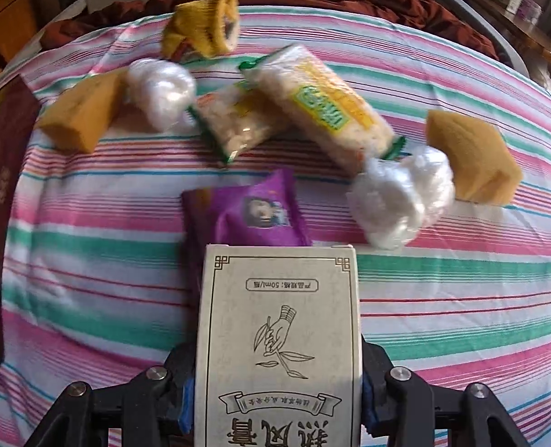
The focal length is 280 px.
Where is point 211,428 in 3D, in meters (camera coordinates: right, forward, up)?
(-0.019, 0.065, -0.060)

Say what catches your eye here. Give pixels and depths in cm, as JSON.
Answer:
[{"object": "yellow sock", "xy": [202, 30], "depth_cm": 17.6}, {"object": "purple packet", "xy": [258, 213], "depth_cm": 12.7}]

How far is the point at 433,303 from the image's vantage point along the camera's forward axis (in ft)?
0.432

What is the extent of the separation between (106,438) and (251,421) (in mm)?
47

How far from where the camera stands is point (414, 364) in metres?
0.117

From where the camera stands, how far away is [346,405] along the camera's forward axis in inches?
2.66

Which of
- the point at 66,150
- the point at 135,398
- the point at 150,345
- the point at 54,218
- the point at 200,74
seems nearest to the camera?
the point at 135,398

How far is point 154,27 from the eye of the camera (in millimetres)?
260

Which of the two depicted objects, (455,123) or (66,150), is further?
(66,150)

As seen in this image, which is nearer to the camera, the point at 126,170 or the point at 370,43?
the point at 126,170

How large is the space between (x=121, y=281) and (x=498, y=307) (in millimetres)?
226

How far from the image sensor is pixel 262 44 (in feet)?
0.757

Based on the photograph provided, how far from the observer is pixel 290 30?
0.246 m

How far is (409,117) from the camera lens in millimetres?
194

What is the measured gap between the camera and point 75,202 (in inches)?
6.06

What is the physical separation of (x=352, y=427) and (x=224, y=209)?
4.08 inches

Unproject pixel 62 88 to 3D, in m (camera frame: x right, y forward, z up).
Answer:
(-0.232, 0.214, 0.154)

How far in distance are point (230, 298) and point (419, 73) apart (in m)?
0.275
